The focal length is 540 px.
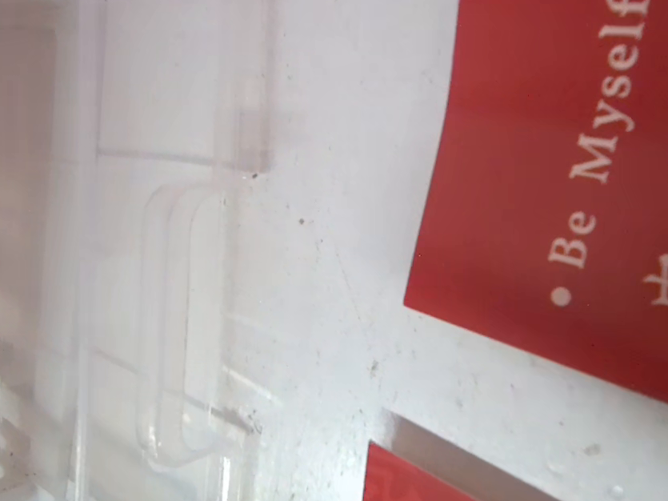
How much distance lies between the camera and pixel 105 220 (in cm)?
22.6

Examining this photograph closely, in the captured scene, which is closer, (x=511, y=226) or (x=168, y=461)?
(x=511, y=226)

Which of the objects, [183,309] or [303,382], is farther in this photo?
[183,309]

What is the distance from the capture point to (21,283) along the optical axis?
0.886 ft

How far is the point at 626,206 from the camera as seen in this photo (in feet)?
0.385

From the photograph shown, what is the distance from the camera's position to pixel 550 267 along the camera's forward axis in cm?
12.6

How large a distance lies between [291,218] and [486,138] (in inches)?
2.52

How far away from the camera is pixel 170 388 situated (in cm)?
20.6

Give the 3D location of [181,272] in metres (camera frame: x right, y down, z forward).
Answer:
(-0.058, 0.008, 0.199)

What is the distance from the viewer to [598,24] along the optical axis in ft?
0.388

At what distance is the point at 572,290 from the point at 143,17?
17.7 centimetres

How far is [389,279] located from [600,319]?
0.053 metres

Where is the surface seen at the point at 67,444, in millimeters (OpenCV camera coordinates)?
(-128, 86, 250)

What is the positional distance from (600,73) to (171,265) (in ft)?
0.496

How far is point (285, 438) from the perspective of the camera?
0.175m

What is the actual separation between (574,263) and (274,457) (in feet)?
0.362

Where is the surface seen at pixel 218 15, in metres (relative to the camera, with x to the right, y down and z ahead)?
(-0.040, -0.074, 0.182)

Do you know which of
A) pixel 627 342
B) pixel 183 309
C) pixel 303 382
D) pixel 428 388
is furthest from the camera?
pixel 183 309

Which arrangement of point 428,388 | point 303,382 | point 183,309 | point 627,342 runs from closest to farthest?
1. point 627,342
2. point 428,388
3. point 303,382
4. point 183,309

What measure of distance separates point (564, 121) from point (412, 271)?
0.162 feet

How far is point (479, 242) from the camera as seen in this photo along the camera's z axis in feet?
0.443

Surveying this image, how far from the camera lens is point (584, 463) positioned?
0.411 ft
